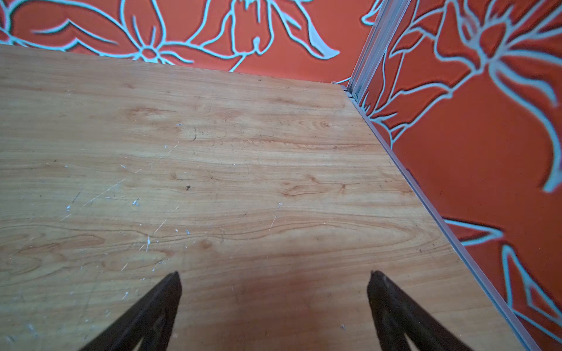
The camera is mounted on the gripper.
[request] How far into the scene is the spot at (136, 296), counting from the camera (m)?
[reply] The camera is 0.142 m from the spot at (136, 296).
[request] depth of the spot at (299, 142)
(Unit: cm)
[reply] Roughly 29.0 cm from the viewpoint.
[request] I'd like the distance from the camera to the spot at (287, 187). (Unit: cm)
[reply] The spot at (287, 187) sits about 23.1 cm away.
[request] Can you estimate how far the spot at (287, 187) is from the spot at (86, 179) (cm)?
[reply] Somewhere around 20.4 cm.
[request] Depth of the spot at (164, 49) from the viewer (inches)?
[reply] Close to 15.4 in.
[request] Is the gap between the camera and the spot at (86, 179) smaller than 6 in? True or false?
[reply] False.
